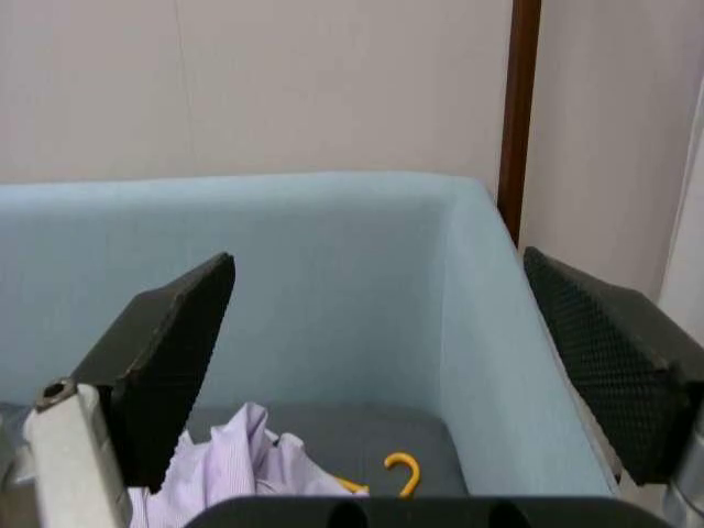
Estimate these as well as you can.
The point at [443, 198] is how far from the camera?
71.3 centimetres
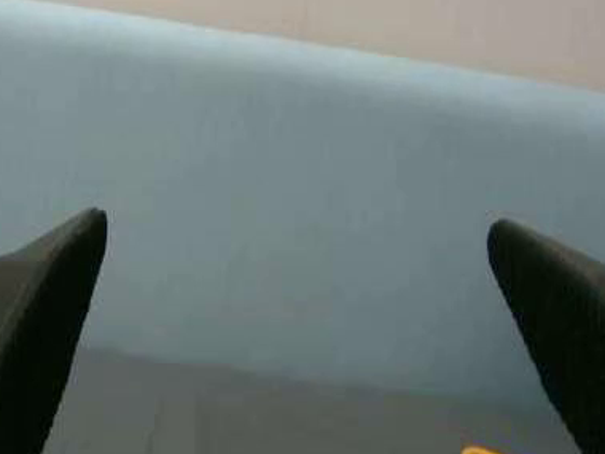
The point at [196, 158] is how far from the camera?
71.8 centimetres
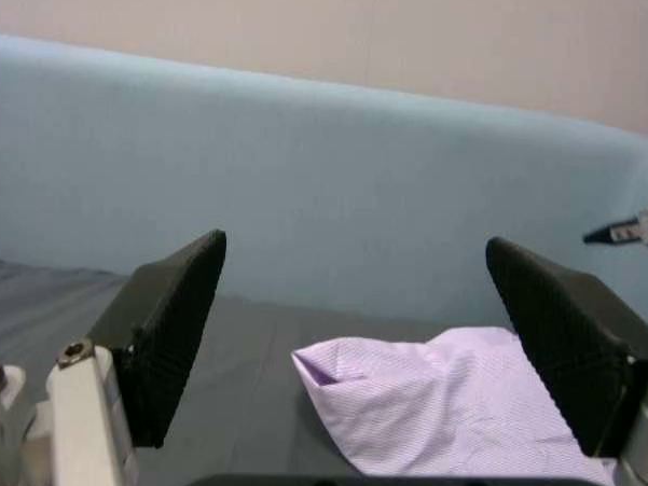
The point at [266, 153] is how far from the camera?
72.9 centimetres
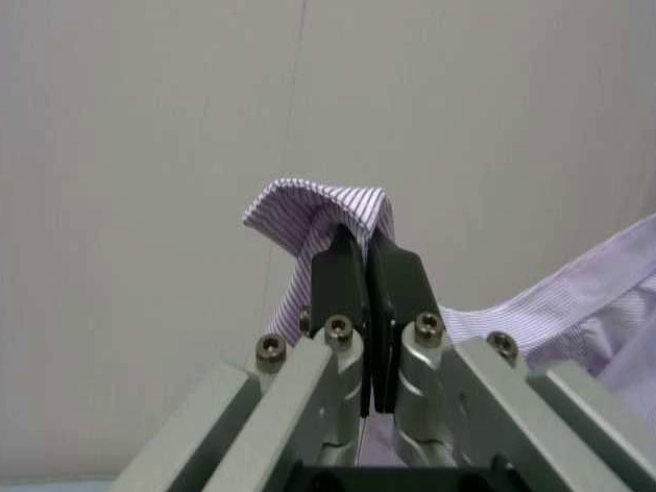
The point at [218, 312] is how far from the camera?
49.1 centimetres
